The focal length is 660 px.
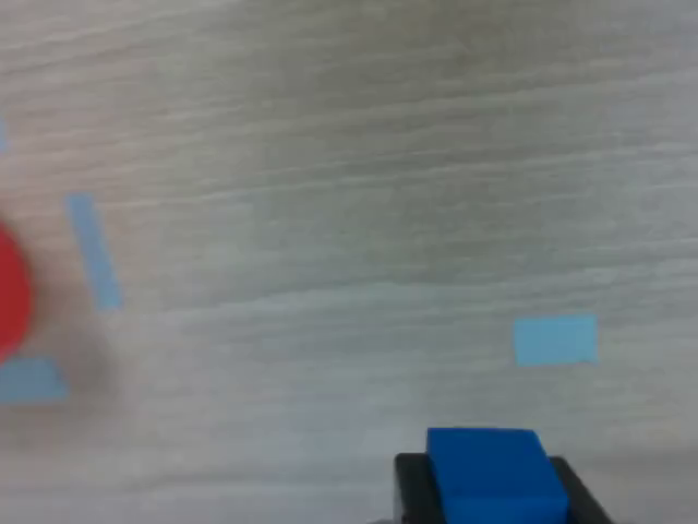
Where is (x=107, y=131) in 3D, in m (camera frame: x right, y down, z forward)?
(-0.079, -0.044, 0.221)

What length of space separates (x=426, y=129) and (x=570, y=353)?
3.71 inches

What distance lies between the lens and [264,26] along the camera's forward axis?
7.98 inches

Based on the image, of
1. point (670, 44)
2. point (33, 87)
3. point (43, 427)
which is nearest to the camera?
point (670, 44)

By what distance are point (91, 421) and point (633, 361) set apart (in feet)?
0.677

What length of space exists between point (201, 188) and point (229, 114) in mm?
28

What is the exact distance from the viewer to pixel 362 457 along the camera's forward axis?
26.1cm

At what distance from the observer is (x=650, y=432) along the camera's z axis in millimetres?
244

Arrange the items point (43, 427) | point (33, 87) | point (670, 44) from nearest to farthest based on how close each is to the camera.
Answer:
1. point (670, 44)
2. point (33, 87)
3. point (43, 427)

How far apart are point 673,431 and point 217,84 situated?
0.199m

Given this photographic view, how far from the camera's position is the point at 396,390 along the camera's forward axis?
24.8 cm

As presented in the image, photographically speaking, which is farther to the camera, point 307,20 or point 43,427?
point 43,427

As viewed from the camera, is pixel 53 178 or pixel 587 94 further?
pixel 53 178

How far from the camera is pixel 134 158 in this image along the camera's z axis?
224mm

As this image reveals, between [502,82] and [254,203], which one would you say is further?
[254,203]

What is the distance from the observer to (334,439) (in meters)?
0.259

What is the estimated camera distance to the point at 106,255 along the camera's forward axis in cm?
23.9

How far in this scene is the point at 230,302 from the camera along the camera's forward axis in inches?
9.51

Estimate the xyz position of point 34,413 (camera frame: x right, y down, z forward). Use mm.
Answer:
(-125, 59, 268)

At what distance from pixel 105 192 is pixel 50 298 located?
0.049 meters

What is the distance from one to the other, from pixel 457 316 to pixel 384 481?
0.078 metres

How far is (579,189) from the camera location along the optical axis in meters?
0.213

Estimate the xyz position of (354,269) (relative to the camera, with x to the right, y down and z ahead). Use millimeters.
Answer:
(2, 2, 232)
